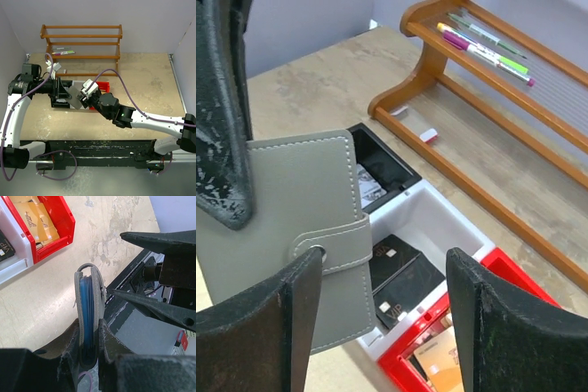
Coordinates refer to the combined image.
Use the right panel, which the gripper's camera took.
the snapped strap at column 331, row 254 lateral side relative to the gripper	left
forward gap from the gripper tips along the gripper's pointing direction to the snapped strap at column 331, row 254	6 mm
